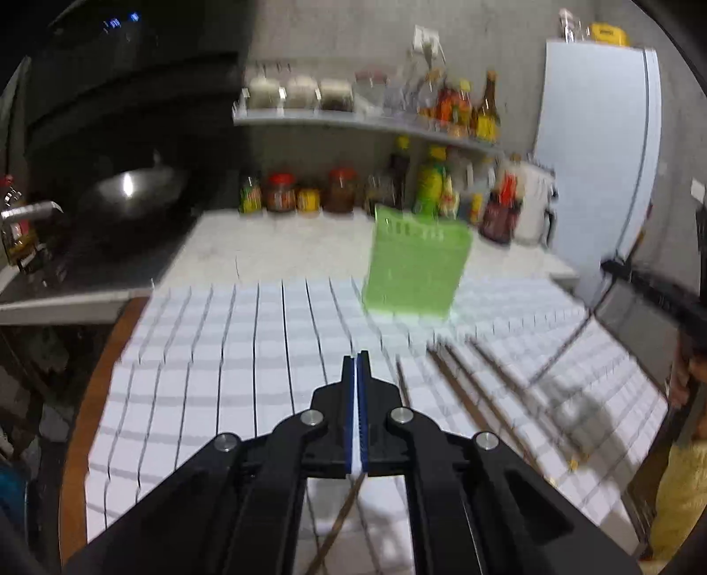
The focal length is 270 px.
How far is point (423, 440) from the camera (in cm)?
6.9
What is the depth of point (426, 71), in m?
0.602
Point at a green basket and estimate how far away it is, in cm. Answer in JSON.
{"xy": [418, 256], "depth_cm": 35.3}
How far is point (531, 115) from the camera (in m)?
0.725
